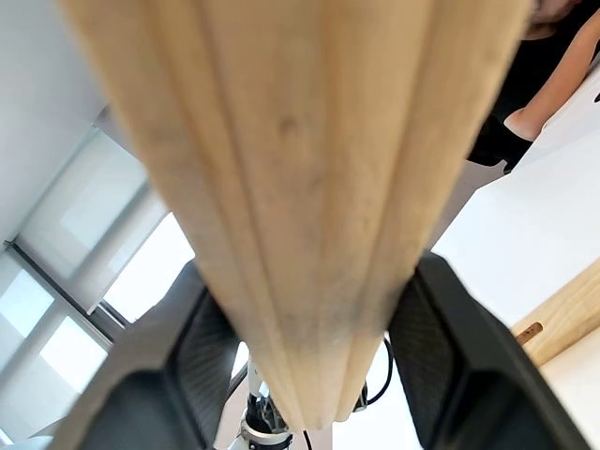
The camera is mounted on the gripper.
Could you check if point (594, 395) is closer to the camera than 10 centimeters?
nope
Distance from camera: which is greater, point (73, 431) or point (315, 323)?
point (315, 323)
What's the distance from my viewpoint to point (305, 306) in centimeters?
roughly 6.6 centimeters
